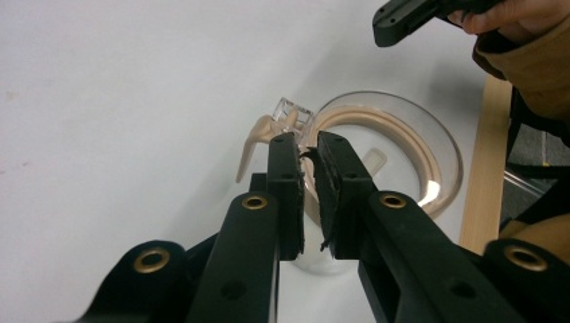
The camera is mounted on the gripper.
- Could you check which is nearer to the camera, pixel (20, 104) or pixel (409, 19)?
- Pixel (409, 19)
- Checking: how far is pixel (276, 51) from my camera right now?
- ~32.8 cm
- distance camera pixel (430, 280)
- ~5.0 cm
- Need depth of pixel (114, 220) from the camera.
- ~20.0 cm
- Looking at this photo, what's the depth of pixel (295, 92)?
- ~29.9 cm
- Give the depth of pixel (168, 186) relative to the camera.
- ~22.0 cm
